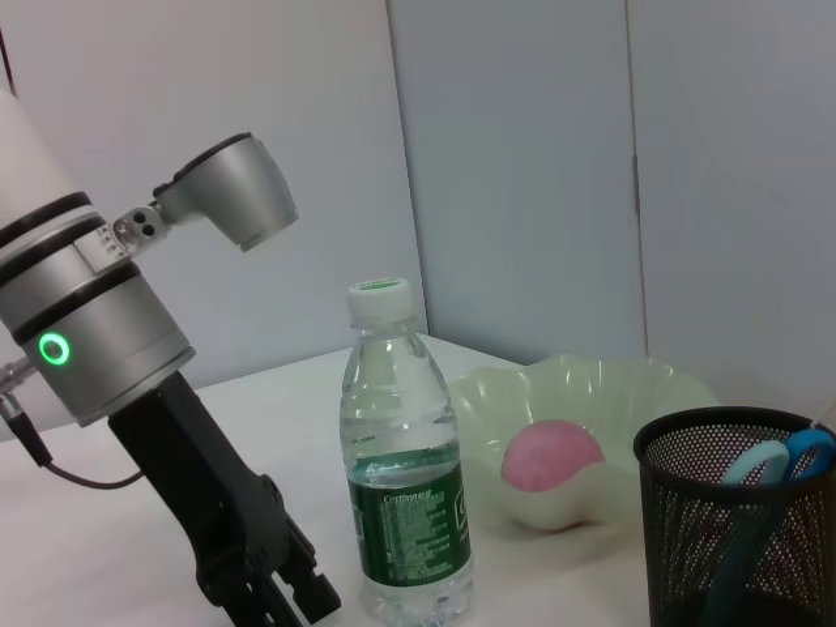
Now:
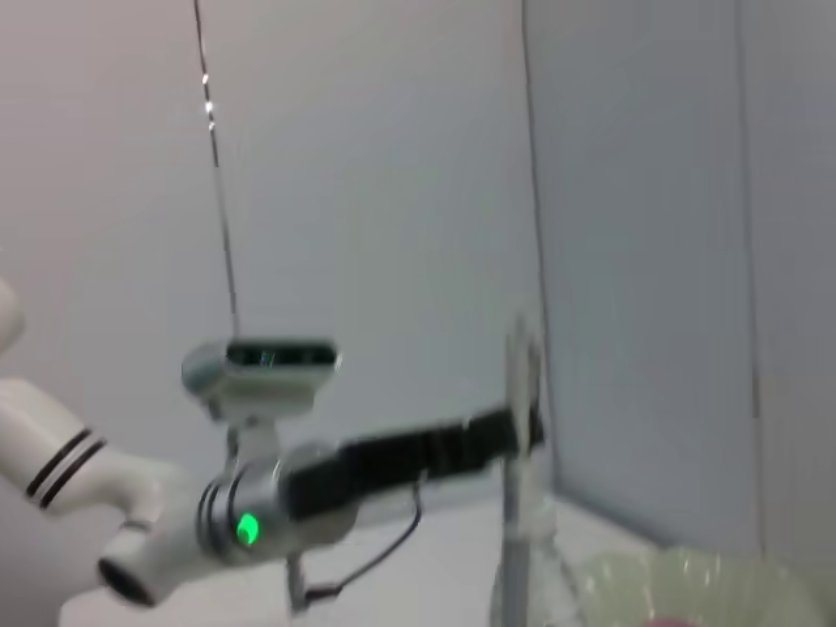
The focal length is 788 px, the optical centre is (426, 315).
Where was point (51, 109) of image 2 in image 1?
out of view
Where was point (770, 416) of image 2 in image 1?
[653, 204]
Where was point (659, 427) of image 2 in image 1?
[534, 241]
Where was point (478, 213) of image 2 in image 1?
[324, 12]
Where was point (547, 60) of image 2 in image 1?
out of view
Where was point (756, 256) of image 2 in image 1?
[639, 16]
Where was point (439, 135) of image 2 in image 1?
out of view
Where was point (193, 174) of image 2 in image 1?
out of view
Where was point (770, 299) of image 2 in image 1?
[654, 67]
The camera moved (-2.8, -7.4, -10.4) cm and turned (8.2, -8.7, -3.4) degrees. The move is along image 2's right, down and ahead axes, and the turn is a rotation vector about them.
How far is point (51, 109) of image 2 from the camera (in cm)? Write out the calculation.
Same point in image 1: out of view, so can't triangulate
Depth by eye ≈ 84.2 cm
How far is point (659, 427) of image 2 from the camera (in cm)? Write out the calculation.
Same point in image 1: (534, 241)
Lens distortion: small
Without the rotation = (534, 241) rotated by (-8.2, 8.7, 3.4) degrees = (660, 364)
Parallax in y = 364 − 427 = -63 px
Pixels from centre = 364 − 315 = 49 px
Depth = (focal length × move down − pixels from centre × move ahead) / parallax = (788 × (-7.4) − 49 × (-10.4)) / (-63) = (-5831.2 − (-509.6)) / (-63) = -5321.6 / (-63) = 84.5 cm
